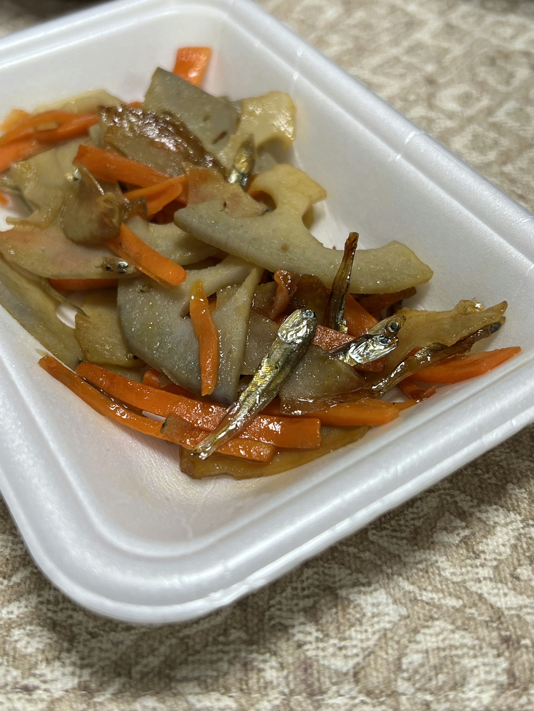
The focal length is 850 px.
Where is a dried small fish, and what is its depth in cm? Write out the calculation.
Location: (264, 380)
Endpoints: (206, 458), (312, 311)
Span in the image = sqrt((312 - 206)**2 + (458 - 311)**2) = 181 px
Physical span ~ 3.4 cm
Distance = focal length * physical span / span in the image = 850 * 3.4 / 181 = 16.0 cm
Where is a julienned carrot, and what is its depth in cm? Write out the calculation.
Location: (202, 411)
Endpoints: (76, 370), (320, 443)
Span in the image = sqrt((320 - 76)**2 + (443 - 370)**2) = 255 px
Physical span ~ 4.8 cm
Distance = focal length * physical span / span in the image = 850 * 4.8 / 255 = 16.0 cm
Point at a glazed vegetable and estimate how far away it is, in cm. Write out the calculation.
Location: (296, 240)
Endpoints: (181, 210), (428, 278)
Span in the image = sqrt((428 - 181)**2 + (278 - 210)**2) = 256 px
Physical span ~ 5.2 cm
Distance = focal length * physical span / span in the image = 850 * 5.2 / 256 = 17.3 cm
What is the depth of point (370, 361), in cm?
16.0
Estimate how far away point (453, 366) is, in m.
0.160
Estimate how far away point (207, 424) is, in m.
0.158
